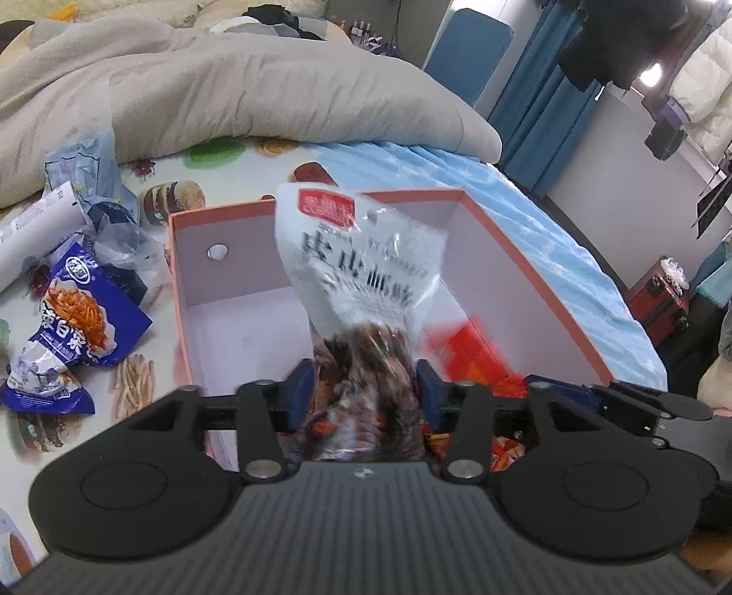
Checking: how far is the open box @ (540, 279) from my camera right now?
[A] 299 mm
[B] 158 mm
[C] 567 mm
[A] 299 mm
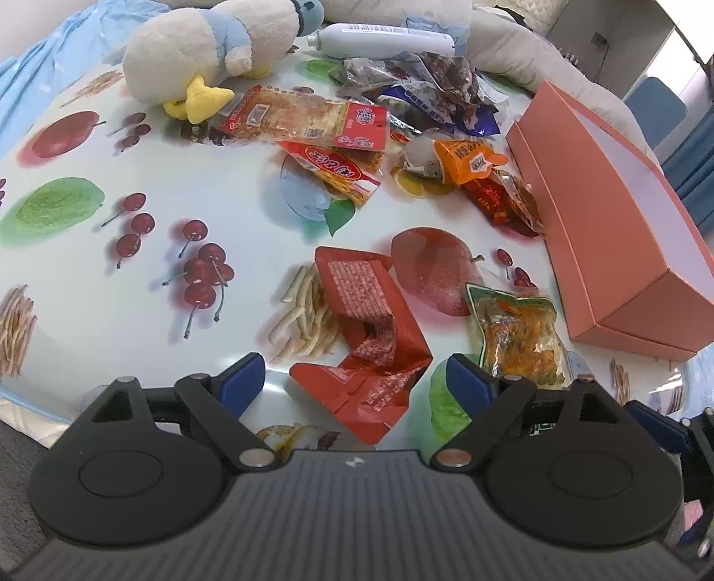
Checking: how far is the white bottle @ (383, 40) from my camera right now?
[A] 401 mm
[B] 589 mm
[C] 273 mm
[A] 401 mm
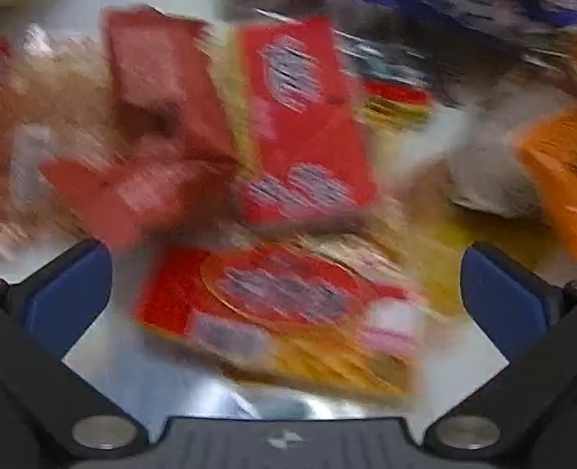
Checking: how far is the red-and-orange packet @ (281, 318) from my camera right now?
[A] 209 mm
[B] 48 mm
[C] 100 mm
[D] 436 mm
[A] 209 mm
